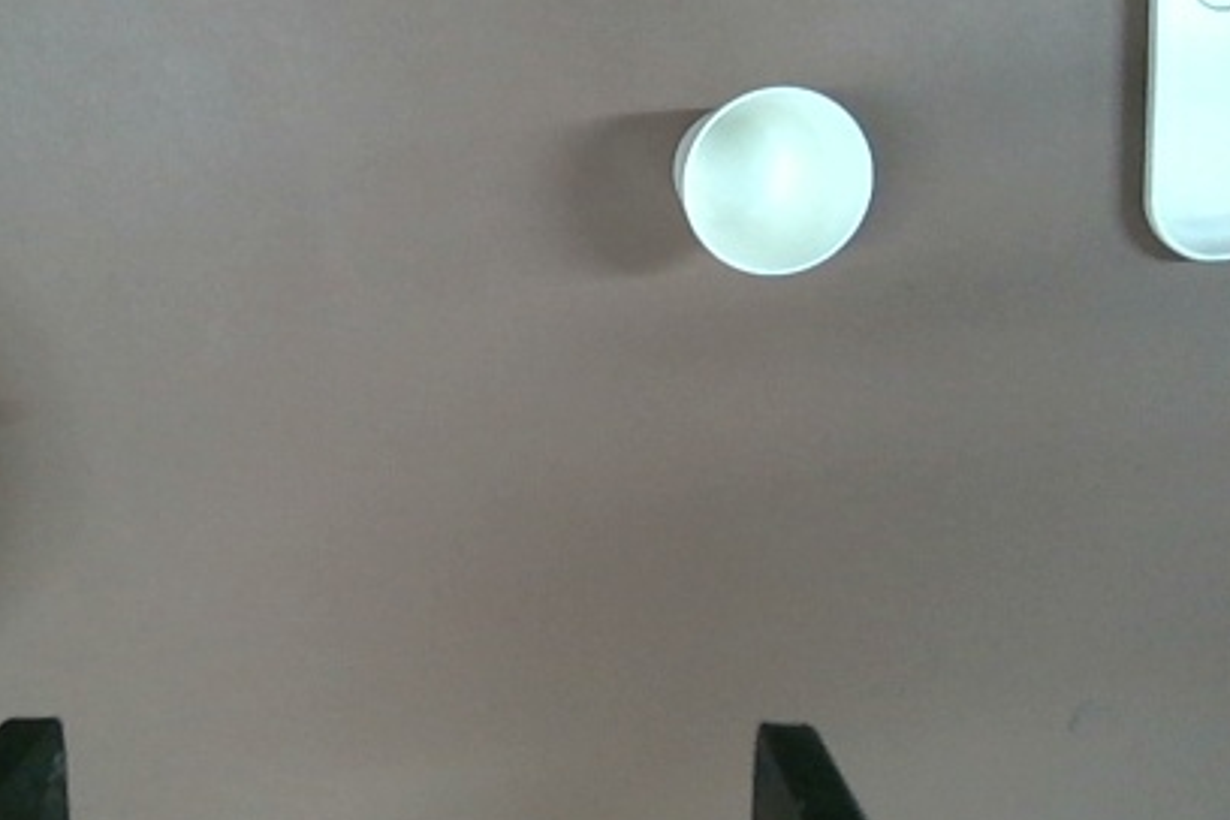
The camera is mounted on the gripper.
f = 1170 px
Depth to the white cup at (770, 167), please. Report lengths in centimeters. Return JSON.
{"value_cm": 50.3}
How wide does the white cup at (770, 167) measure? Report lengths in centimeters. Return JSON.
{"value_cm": 8.0}
